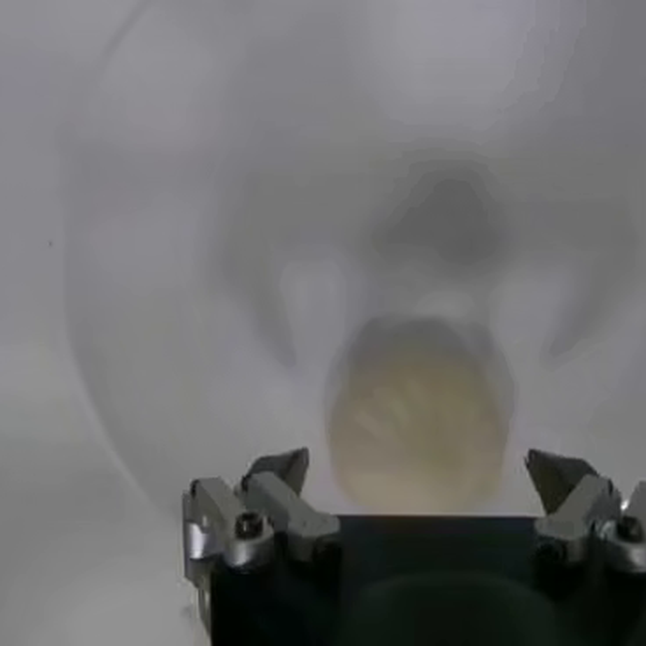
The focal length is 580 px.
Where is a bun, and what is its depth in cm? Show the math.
Position in the image: (415, 413)
Edge pixels: (329, 429), (506, 429)
Size in pixels = 506 − 329 = 177 px
Real size ≈ 8.5 cm
Depth = focal length × real size ÷ size in pixels = 580 × 8.5 ÷ 177 = 27.9 cm
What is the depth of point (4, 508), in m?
0.264
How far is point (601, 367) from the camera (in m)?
0.272
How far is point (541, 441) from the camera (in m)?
0.277
